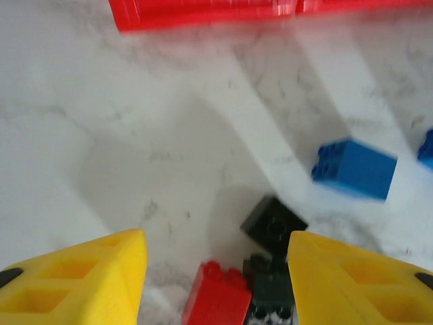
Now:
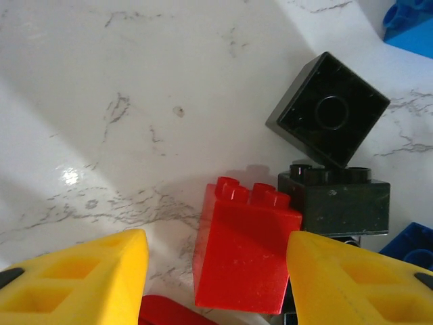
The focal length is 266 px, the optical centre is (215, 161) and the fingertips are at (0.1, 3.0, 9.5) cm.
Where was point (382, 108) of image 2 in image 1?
[305, 228]
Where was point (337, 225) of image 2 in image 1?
[271, 299]
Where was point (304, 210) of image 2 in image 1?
[253, 289]
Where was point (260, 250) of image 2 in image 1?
[226, 312]
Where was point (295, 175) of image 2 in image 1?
[252, 264]
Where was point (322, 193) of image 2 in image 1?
[264, 278]
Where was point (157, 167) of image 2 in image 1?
[169, 249]
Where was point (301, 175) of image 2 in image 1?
[255, 264]
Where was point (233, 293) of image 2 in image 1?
out of view
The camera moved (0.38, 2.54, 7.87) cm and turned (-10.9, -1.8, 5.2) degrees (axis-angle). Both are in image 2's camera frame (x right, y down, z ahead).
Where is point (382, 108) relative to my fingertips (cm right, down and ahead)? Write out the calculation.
Same point in image 1: (305, 228)
Lens distortion: small
With the camera's turn undone = (305, 228) rotated by (10.9, 1.8, -5.2) degrees = (315, 168)
Shift in x = 315 - 382 = -67 px
Pixels from centre = 315 - 215 = 100 px
Depth = (focal length · move right - pixels from centre · move ahead) / shift = (266 · 0.38 - 100 · 7.87) / (-67) = (101.08 - 787) / (-67) = -685.92 / (-67) = 10.2 cm
Right of the camera = (x - centre x) · depth / focal length = (382 - 215) · 10.2 / 266 = 6.4 cm
Down from the camera = (y - centre y) · depth / focal length = (108 - 161) · 10.2 / 266 = -2.0 cm
From the fingertips = (right, down, depth) - fingertips = (6.4, -2.0, 10.2) - (0.1, 3.0, 9.5) = (6.3, -5.0, 0.7) cm
Between the fingers? no
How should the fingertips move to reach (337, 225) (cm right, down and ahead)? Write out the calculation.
Same point in image 1: (271, 299)
Lens distortion: small
With the camera's turn undone = (271, 299) rotated by (10.9, 1.8, -5.2) degrees = (285, 235)
Shift in x = 285 - 337 = -52 px
Pixels from centre = 285 - 215 = 70 px
Depth = (focal length · move right - pixels from centre · move ahead) / shift = (266 · 0.38 - 70 · 7.87) / (-52) = (101.08 - 550.9) / (-52) = -449.82 / (-52) = 8.7 cm
Right of the camera = (x - centre x) · depth / focal length = (337 - 215) · 8.7 / 266 = 4.0 cm
Down from the camera = (y - centre y) · depth / focal length = (225 - 161) · 8.7 / 266 = 2.1 cm
From the fingertips = (right, down, depth) - fingertips = (4.0, 2.1, 8.7) - (0.1, 3.0, 9.5) = (3.9, -0.9, -0.8) cm
Between the fingers? maybe
